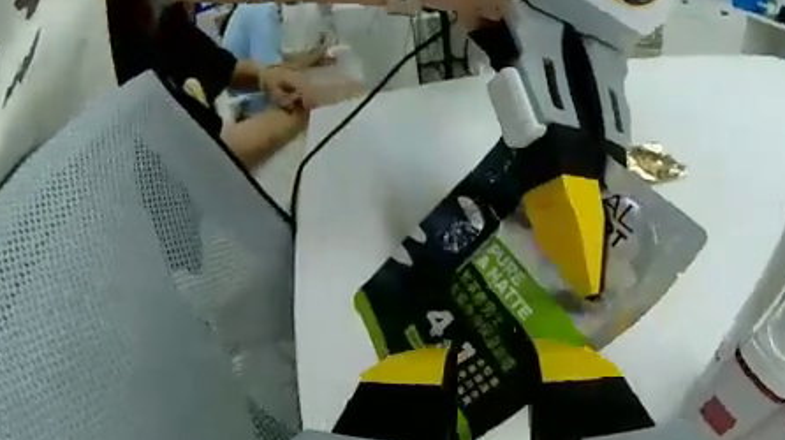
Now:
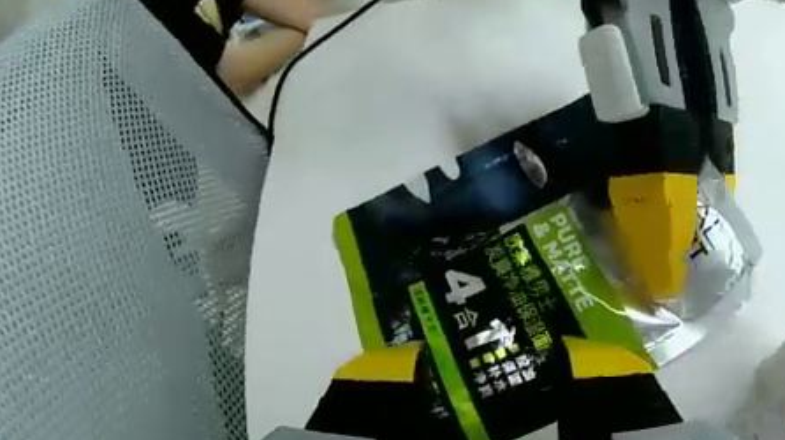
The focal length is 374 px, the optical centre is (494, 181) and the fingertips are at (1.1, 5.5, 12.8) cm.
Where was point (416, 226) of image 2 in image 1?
[402, 283]
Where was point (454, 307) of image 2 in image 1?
[436, 339]
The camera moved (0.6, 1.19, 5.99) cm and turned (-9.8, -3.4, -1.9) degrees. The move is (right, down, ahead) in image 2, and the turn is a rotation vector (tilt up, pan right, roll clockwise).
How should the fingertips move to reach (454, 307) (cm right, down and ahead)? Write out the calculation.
Match in image 1: (436, 339)
Lens distortion: too large to triangulate
Estimated depth ≈ 13.4 cm
Right of the camera ≈ -1.5 cm
Down from the camera ≈ 4.7 cm
From the fingertips = (right, down, depth) − fingertips = (-1.5, 4.7, 13.4) − (1.1, 5.5, 12.8) = (-2.6, -0.8, 0.6) cm
Between the fingers? maybe
